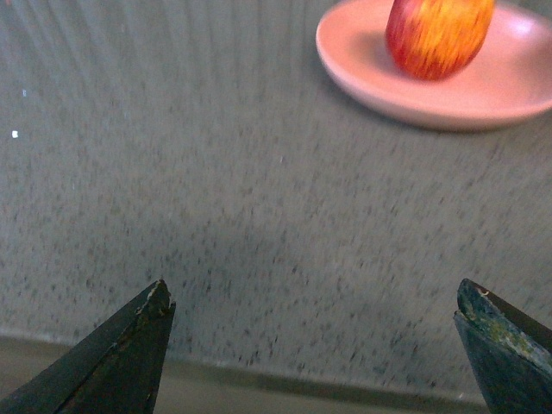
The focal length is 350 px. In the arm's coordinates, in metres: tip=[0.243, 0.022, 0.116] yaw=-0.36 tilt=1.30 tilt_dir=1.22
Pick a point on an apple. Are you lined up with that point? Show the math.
Apple: at (434, 36)
Where the gripper would land, going straight down: (293, 372)
Gap right in the image ≈ 0.101 m
Gap up in the image ≈ 0.202 m
Image right, in the arm's axes = (cos(yaw), sin(yaw)) = (cos(-0.36), sin(-0.36)) = (0.936, -0.352)
Image up, in the arm's axes = (-sin(yaw), cos(yaw)) = (0.352, 0.936)
Move = gap right × image right + gap up × image up = 0.101 × (0.936, -0.352) + 0.202 × (0.352, 0.936) = (0.166, 0.154) m
Goal = tip + move = (0.243, 0.022) + (0.166, 0.154) = (0.409, 0.176) m
Distance to move = √(0.166² + 0.154²) = 0.226 m
Lined up (within 0.02 m)? 0.226 ≥ 0.02, so no
